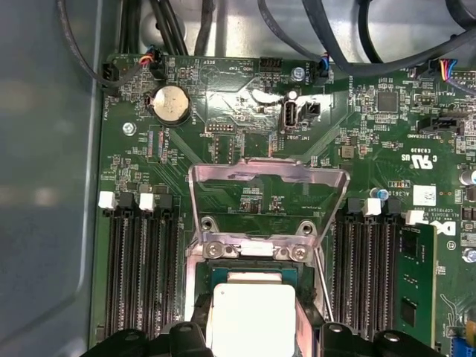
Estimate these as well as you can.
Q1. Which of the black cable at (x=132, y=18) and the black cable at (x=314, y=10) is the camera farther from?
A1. The black cable at (x=132, y=18), it's more distant.

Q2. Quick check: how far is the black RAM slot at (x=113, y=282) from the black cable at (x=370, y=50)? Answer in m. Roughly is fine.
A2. Somewhere around 0.20 m.

